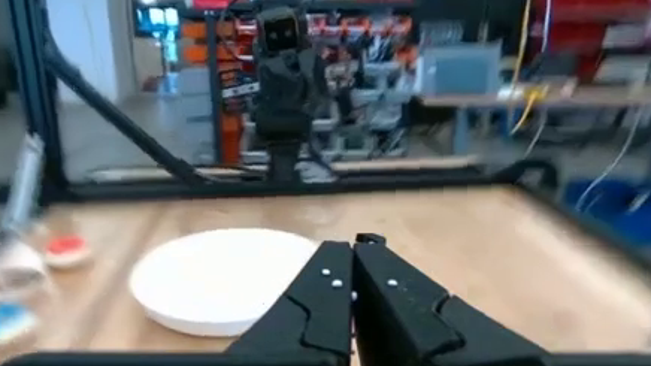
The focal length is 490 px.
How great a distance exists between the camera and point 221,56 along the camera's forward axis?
2.417m

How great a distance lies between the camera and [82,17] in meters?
3.695

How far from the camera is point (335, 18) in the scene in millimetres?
2250

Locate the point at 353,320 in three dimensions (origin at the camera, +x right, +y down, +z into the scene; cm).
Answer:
(0.5, 2.5, 9.1)

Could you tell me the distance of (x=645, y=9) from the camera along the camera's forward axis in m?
3.788

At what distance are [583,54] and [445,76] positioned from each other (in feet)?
7.026

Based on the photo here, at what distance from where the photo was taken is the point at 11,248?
1.871 ft

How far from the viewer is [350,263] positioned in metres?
0.089

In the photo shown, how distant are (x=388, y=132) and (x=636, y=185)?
1.265 meters

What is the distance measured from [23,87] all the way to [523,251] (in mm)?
707

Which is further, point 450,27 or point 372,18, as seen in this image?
point 450,27

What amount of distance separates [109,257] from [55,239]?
0.345ft

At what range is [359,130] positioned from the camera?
2408 millimetres

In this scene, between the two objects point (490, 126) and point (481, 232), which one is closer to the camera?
point (481, 232)

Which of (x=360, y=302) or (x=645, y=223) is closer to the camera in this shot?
(x=360, y=302)

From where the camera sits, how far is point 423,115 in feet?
8.535

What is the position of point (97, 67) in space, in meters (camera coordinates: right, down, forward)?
(-1.863, -0.940, 3.832)

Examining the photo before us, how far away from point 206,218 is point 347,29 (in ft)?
5.877

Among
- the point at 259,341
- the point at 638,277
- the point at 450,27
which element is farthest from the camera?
the point at 450,27

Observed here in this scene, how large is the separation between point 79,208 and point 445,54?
6.145 feet

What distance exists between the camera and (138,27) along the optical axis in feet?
12.424

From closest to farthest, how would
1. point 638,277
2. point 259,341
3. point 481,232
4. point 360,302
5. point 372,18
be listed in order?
point 259,341 → point 360,302 → point 638,277 → point 481,232 → point 372,18

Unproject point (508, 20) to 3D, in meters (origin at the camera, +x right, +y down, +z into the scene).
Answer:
(1.406, -1.257, 3.760)
